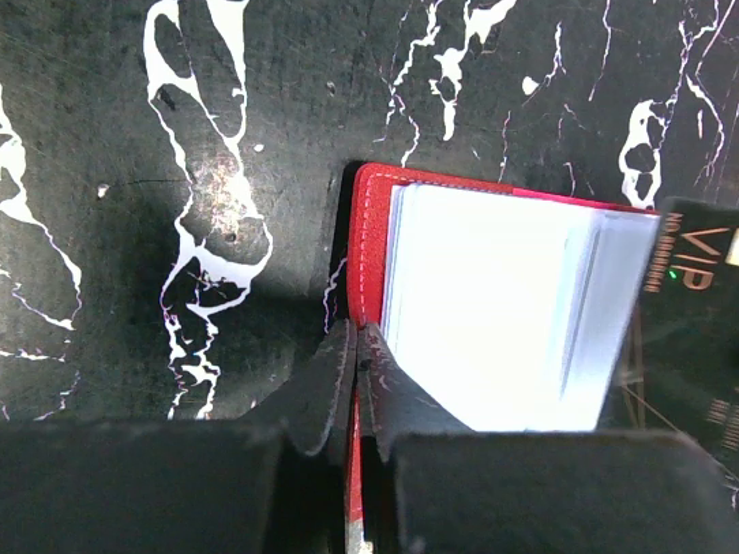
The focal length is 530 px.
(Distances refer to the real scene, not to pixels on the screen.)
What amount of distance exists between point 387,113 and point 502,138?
0.139 ft

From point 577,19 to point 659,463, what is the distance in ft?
0.586

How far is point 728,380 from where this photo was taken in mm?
162

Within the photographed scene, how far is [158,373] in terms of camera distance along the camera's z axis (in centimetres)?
14.0

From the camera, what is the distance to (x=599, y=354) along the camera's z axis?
0.650 ft

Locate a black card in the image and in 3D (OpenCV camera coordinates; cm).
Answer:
(715, 302), at (10.3, 0.8, 15.9)

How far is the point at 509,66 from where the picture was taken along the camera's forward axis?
0.166 m

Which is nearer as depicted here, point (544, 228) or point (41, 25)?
point (41, 25)

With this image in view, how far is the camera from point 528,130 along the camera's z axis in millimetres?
175

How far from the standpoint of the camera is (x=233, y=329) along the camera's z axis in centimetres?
14.6

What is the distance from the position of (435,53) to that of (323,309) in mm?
82

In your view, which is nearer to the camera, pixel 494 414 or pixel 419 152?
pixel 419 152

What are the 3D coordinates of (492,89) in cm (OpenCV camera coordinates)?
(3.9, -5.9, 16.6)

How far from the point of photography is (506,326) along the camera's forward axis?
179 mm

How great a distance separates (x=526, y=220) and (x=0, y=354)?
151mm

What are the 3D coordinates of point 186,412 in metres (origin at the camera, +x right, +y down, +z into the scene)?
(-0.050, 0.037, 0.145)

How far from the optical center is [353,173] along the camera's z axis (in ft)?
0.496
